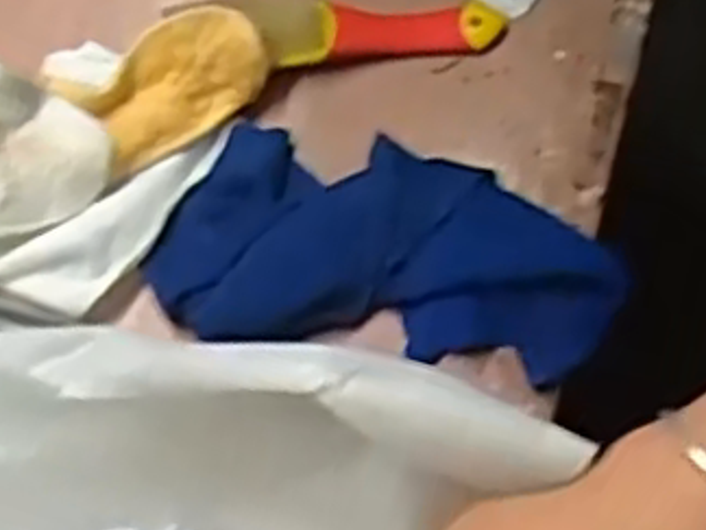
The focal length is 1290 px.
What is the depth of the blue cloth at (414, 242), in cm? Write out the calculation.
Edges: (167, 218), (627, 288)
Real size ≈ 20.0 cm
Apparent size = √((627 − 167)² + (288 − 218)²) = 465 px
Depth = focal length × real size ÷ apparent size = 1290 × 20.0 ÷ 465 = 55.5 cm
